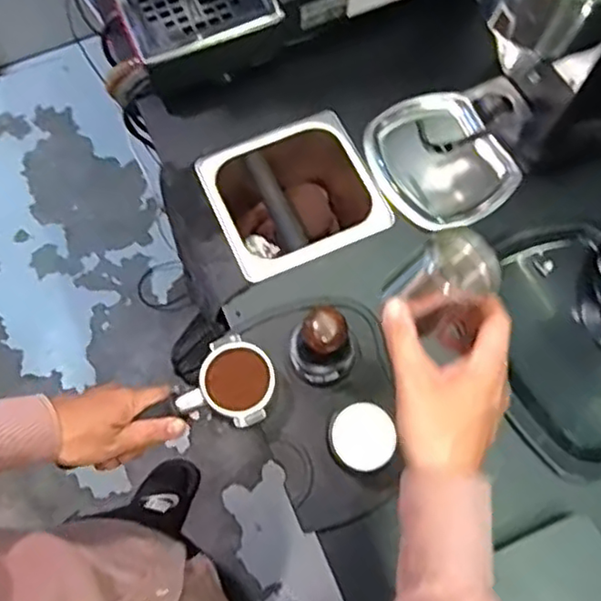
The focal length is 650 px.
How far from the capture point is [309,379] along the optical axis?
0.627 meters

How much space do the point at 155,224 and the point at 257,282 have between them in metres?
1.117

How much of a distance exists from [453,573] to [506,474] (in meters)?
0.257

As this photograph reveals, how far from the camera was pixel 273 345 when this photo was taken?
0.648 metres

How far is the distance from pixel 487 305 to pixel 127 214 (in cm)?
142.4

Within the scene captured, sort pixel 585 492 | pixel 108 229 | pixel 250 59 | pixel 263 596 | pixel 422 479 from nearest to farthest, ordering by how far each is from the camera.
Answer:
pixel 422 479 < pixel 585 492 < pixel 250 59 < pixel 263 596 < pixel 108 229

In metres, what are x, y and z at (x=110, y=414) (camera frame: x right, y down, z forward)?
(-0.172, 0.101, 0.583)

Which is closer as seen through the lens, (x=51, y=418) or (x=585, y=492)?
(x=51, y=418)

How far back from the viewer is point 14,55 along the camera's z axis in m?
1.884

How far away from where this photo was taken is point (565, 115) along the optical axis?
2.108ft

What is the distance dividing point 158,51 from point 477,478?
1.756 ft

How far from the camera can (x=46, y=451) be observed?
55.0 cm

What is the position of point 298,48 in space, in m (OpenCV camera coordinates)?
(-0.004, -0.313, 0.780)

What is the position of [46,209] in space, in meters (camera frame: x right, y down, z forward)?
(-0.712, -0.256, 1.763)

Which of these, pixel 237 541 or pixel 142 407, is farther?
pixel 237 541

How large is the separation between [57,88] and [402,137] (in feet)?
5.004

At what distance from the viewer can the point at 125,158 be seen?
1796 mm

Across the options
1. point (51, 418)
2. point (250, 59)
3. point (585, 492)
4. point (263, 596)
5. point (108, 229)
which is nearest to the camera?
point (51, 418)

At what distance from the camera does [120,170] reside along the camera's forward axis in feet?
5.841

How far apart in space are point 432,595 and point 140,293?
53.96 inches

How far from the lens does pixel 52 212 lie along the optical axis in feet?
5.780

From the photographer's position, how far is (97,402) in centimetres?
58.8

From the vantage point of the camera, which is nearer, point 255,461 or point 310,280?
point 310,280
